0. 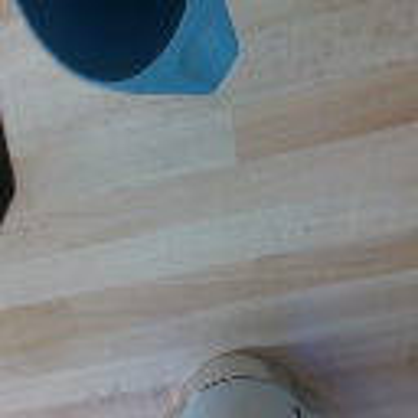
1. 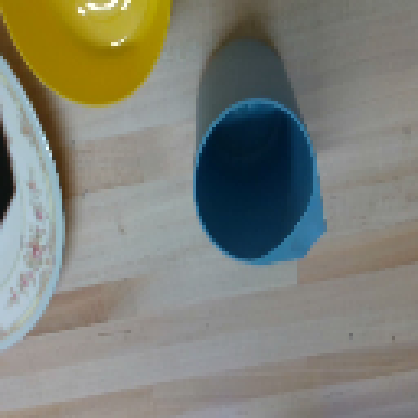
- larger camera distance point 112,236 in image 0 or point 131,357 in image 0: point 131,357 in image 0
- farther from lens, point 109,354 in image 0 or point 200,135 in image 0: point 109,354 in image 0
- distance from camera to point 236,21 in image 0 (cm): 26
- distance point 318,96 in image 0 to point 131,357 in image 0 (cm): 25
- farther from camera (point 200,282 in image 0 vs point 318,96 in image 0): point 200,282 in image 0
